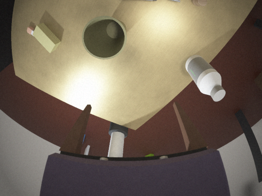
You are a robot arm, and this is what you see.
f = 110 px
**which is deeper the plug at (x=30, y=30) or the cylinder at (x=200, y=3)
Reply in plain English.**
The farther one is the plug.

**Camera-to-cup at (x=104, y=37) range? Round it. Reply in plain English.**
That's 0.19 meters.

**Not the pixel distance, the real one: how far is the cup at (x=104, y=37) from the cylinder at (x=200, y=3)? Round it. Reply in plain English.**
The distance is about 0.21 meters.

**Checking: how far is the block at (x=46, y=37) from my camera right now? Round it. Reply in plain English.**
Roughly 0.18 meters from the viewpoint.

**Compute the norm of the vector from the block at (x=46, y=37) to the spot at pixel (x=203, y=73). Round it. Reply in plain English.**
~0.37 meters

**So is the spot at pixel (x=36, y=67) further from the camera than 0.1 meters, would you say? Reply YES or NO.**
YES

